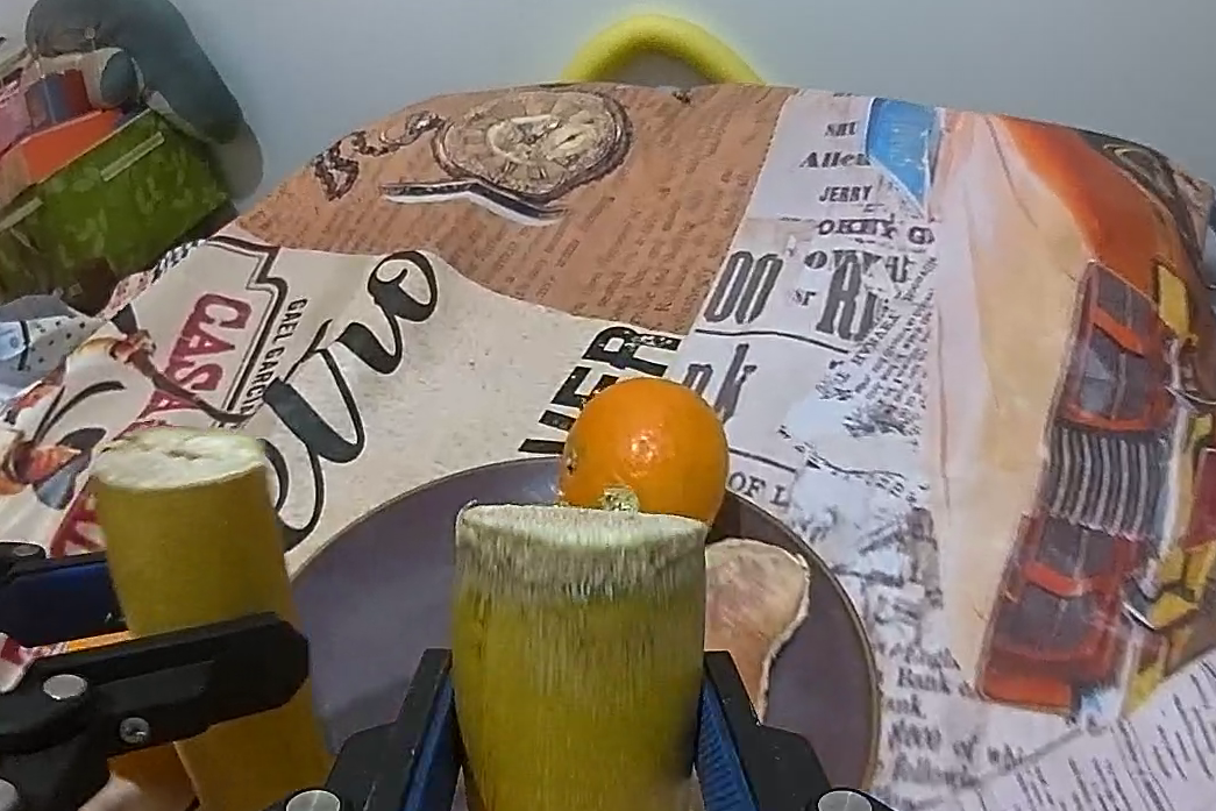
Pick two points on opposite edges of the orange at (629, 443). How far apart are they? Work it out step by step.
Actual size ≈ 5.3 cm
Edges: (566, 435), (728, 456)
Size in pixels = √((728 − 566)² + (456 − 435)²) = 163 px
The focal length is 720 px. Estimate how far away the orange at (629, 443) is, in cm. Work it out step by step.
Distance = focal length × actual size ÷ size in pixels = 720 × 5.3 ÷ 163 = 23.4 cm
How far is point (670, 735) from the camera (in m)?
0.098
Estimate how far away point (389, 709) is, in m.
0.213
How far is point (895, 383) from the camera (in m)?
0.287
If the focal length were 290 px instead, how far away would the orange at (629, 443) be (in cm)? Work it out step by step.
Distance = focal length × actual size ÷ size in pixels = 290 × 5.3 ÷ 163 = 9.4 cm
